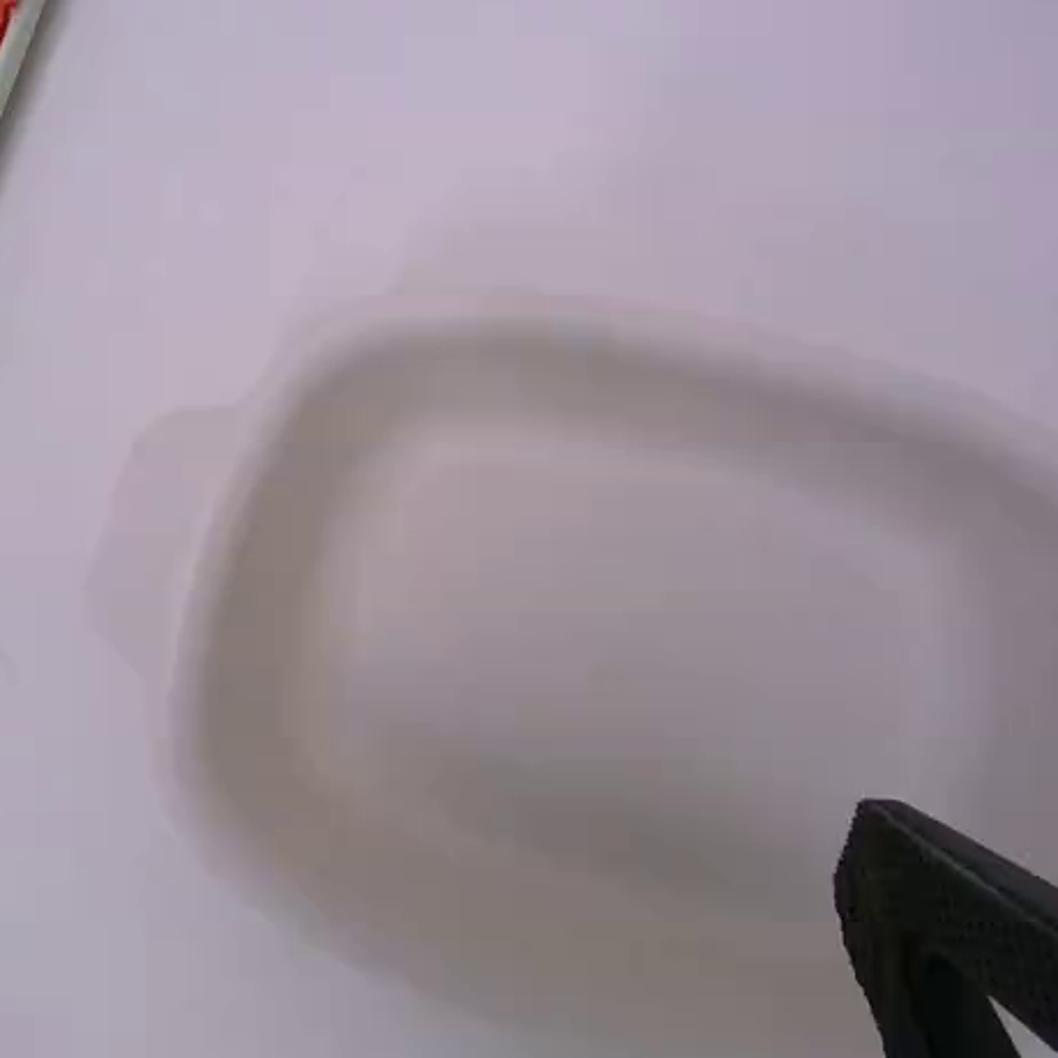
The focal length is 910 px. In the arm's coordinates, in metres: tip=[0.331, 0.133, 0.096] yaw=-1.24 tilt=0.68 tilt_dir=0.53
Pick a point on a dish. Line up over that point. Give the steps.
Dish: at (635, 632)
Going straight down, the gripper lands at: (502, 777)
Offset right in the image ≈ 0.034 m
Offset up in the image ≈ 0.034 m
Image right, in the arm's axes = (cos(yaw), sin(yaw)) = (cos(-1.24), sin(-1.24)) = (0.325, -0.946)
Image up, in the arm's axes = (-sin(yaw), cos(yaw)) = (0.946, 0.325)
Move = offset right * image right + offset up * image up = 0.034 * (0.325, -0.946) + 0.034 * (0.946, 0.325) = (0.043, -0.021) m
Goal = tip + move = (0.331, 0.133) + (0.043, -0.021) = (0.374, 0.112) m
Distance to move = sqrt(0.043^2 + (-0.021)^2) = 0.048 m
Already lined up (within 0.02 m)? 0.048 >= 0.02, so no
